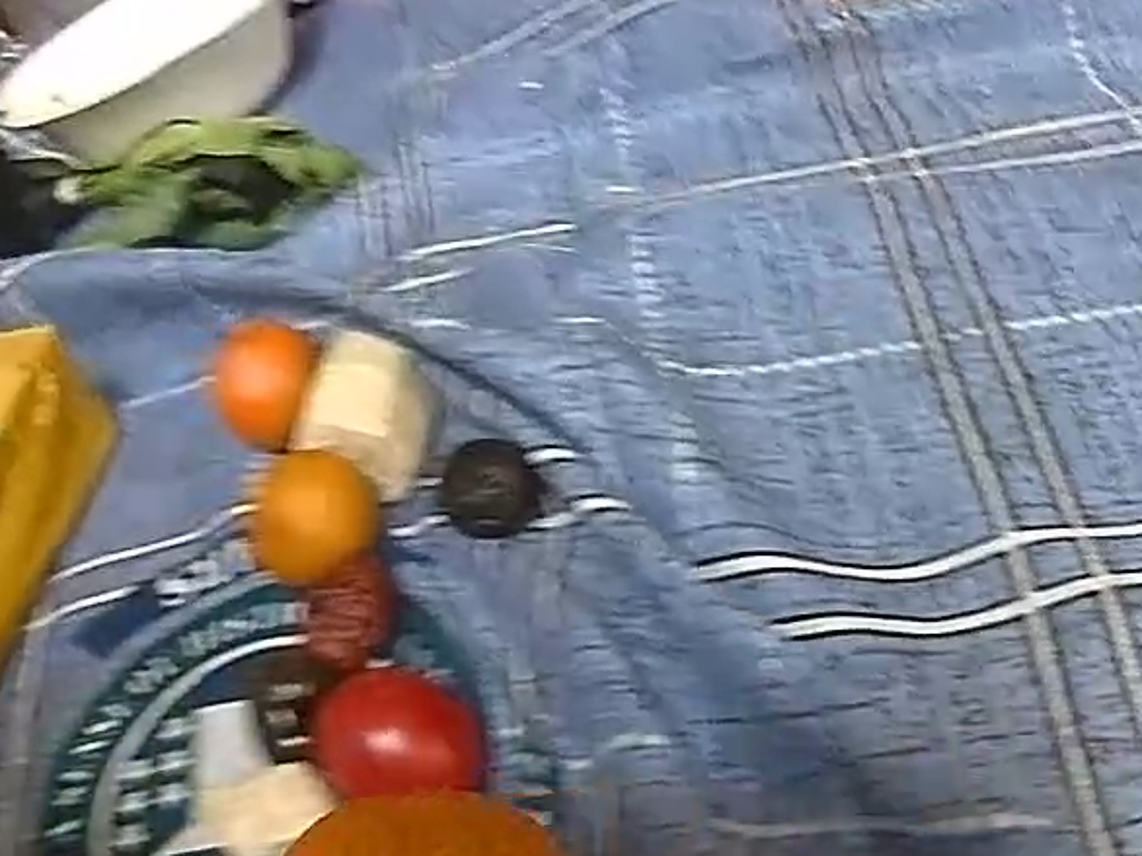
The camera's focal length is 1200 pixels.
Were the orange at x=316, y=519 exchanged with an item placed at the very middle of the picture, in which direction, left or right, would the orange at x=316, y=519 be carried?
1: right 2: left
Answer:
1: right
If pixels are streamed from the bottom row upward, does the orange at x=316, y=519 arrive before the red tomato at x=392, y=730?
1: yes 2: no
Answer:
2: no
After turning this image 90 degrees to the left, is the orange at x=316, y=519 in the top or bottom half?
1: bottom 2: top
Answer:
1: bottom
